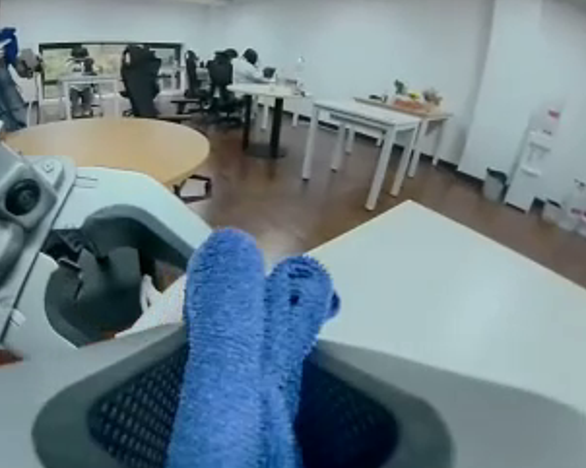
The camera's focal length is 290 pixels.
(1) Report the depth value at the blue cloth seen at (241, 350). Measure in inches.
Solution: 3.1 in.
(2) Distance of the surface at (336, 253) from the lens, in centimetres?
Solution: 57.8 cm.
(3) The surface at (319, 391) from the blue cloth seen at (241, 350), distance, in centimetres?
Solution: 2.6 cm.
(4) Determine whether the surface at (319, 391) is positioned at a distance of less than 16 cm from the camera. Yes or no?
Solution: Yes.
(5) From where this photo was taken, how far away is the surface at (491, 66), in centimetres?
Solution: 262.3 cm.
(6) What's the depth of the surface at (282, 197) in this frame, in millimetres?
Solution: 2434 mm.
